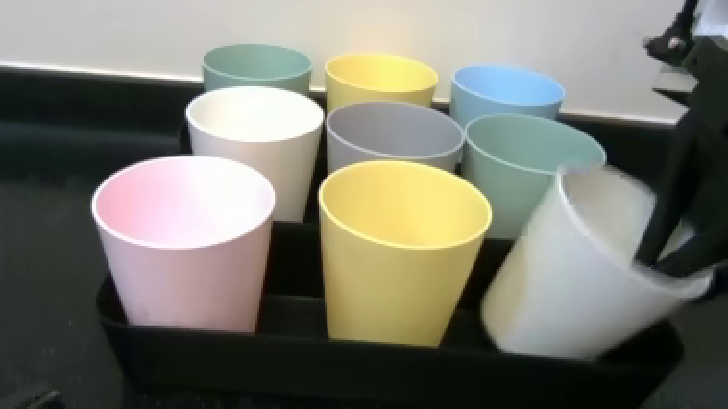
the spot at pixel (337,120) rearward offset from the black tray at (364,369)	93 mm
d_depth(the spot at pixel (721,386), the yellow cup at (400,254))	73 mm
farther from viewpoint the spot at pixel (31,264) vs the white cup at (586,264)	the spot at pixel (31,264)
